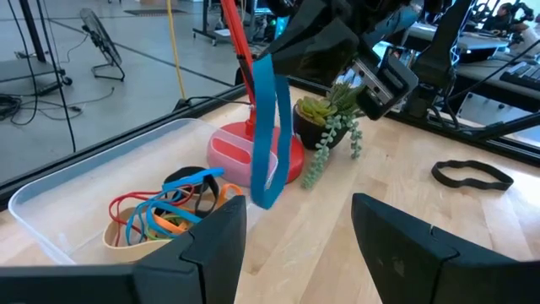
How far away does the surface at (516, 219) sit from the point where this was shot? 41.2 cm
Does the gap between the lens and the surface at (153, 61) exceed 200 cm? Yes
Range to the surface at (32, 264)? 24.1 cm
Which object, the surface at (233, 125) or the surface at (116, 172), has more distance to the camera? The surface at (233, 125)
Am I right that the surface at (195, 15) is closer to the camera than the surface at (467, 39), or not? No
how far between the surface at (516, 219) and the surface at (32, 264) 61.0 cm
I'm wondering how far the surface at (467, 39) is from the surface at (195, 15). 534.8 cm
What's the 3D distance the surface at (116, 172) to the surface at (153, 61)? 336.8 cm
